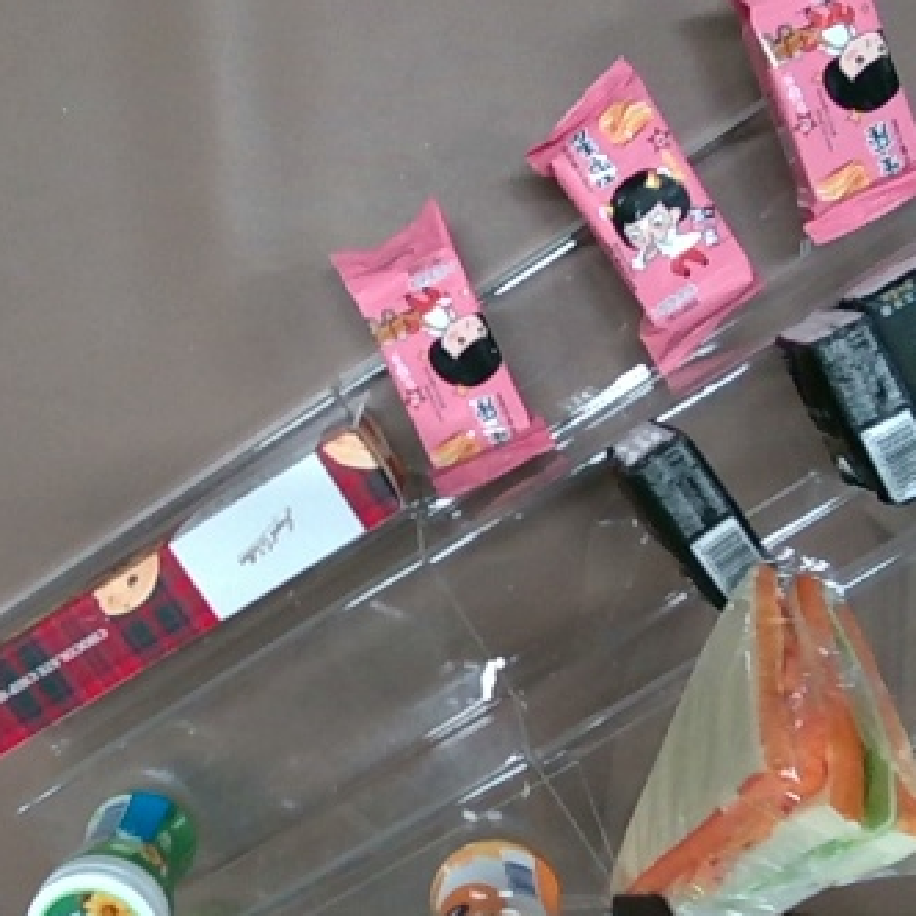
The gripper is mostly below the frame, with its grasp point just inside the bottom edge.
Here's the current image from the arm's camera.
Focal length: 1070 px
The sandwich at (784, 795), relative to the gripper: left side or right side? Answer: right
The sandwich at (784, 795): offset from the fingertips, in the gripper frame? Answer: 0.129 m right / 0.042 m down / 0.156 m forward
